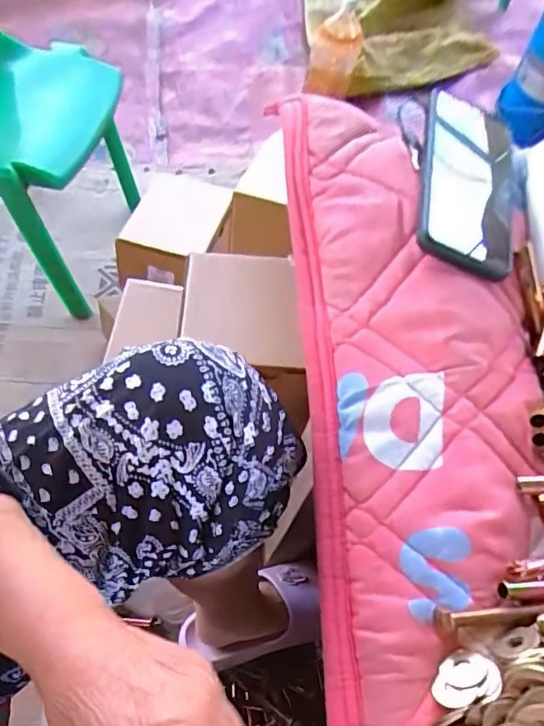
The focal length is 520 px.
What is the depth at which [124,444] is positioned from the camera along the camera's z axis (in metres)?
0.291

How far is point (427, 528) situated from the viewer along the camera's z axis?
32.6cm

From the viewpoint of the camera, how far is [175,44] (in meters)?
1.378

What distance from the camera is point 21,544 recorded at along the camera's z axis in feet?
0.736

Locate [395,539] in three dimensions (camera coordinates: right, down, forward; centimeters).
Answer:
(7.8, 11.6, 32.3)

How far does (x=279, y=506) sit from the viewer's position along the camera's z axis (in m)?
0.385

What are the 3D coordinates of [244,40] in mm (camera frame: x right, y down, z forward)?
(-88, -639, 1449)

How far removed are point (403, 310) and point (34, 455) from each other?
27.4 cm

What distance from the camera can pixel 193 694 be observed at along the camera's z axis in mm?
194

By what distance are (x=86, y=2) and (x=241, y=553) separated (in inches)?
50.86

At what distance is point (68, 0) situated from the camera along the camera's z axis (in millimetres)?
1284

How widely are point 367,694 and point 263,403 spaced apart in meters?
0.188

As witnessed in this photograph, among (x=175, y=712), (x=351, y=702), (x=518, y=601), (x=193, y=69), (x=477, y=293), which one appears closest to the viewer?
(x=175, y=712)

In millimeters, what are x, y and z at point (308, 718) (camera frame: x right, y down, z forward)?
(56, 469, 581)

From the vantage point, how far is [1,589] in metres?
0.198

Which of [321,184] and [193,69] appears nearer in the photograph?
[321,184]

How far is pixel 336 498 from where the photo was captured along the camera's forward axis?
0.351m

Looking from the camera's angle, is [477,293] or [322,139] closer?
[477,293]

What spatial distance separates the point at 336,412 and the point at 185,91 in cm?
111.1

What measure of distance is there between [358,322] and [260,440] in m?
0.136

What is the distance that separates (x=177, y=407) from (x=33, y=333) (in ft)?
2.444

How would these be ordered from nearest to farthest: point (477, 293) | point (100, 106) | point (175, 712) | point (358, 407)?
point (175, 712) → point (358, 407) → point (477, 293) → point (100, 106)

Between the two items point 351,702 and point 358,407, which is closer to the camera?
point 351,702
